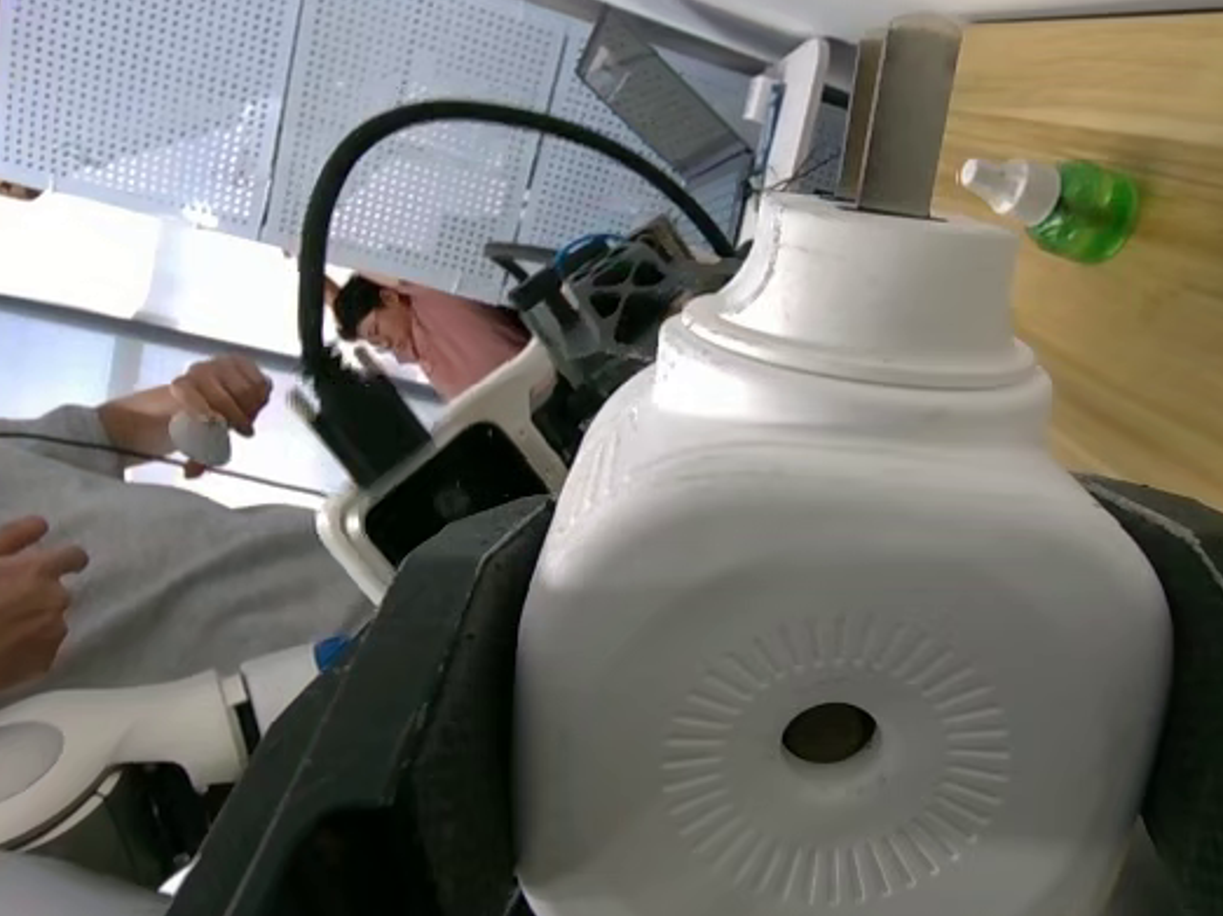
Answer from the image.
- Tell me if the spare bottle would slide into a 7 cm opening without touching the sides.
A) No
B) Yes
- B
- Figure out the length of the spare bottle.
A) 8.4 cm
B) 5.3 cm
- A
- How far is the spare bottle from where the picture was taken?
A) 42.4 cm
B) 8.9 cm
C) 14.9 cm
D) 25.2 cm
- A
